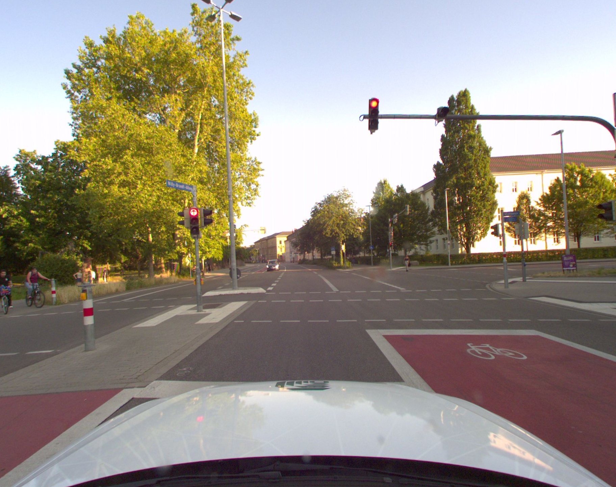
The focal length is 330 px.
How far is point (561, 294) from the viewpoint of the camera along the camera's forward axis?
12.2m

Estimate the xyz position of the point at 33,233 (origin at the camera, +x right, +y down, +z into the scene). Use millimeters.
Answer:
(-35514, -1306, 41348)

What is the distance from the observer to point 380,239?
1974 inches

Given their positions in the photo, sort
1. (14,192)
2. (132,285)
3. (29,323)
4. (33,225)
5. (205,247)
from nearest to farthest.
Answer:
1. (29,323)
2. (132,285)
3. (205,247)
4. (33,225)
5. (14,192)

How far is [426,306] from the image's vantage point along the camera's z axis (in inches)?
406

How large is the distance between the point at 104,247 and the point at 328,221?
4344cm

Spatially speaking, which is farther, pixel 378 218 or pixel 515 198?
pixel 515 198

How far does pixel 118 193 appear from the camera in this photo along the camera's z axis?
24427 mm

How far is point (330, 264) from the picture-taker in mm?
51585

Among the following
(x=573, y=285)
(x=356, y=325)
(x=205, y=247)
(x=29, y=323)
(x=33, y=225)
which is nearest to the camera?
(x=356, y=325)

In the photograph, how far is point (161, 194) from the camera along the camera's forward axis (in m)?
27.1

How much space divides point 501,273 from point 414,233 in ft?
66.5

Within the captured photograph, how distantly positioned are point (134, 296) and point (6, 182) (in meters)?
44.1

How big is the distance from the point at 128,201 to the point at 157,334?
20.3 m

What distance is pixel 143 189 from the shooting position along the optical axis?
24.8 meters

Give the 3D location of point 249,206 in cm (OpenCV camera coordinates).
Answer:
(-765, -472, 4285)

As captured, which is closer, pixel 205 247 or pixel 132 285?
pixel 132 285

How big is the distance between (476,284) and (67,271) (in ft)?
111

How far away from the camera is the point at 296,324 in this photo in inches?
294

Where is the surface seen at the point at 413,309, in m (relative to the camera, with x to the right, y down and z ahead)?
(3.08, 1.91, 9.64)

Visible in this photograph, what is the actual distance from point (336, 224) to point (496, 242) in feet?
86.5

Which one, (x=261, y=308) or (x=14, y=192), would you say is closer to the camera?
(x=261, y=308)

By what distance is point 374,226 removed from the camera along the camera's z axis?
48.1 meters
